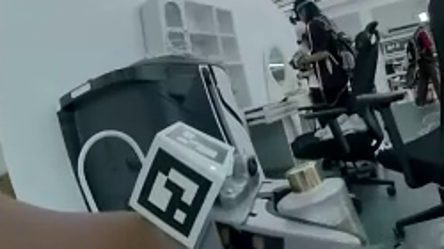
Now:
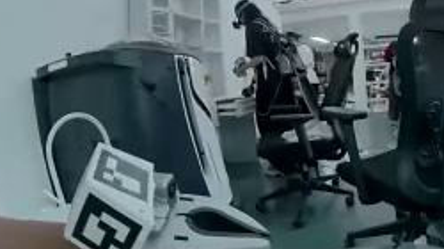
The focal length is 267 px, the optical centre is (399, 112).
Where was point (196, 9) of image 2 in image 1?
[210, 26]
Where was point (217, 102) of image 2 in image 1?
[245, 112]
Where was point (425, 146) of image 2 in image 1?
out of view
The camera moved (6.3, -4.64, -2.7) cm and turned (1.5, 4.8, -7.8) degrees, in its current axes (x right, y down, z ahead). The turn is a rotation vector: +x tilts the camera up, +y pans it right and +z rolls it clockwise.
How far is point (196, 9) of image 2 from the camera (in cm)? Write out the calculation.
Match in image 1: (210, 26)
Lens distortion: too large to triangulate
Estimated depth ~ 206.8 cm
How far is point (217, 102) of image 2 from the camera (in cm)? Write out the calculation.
Match in image 1: (245, 112)
Lens distortion: too large to triangulate
Estimated depth ~ 201.6 cm
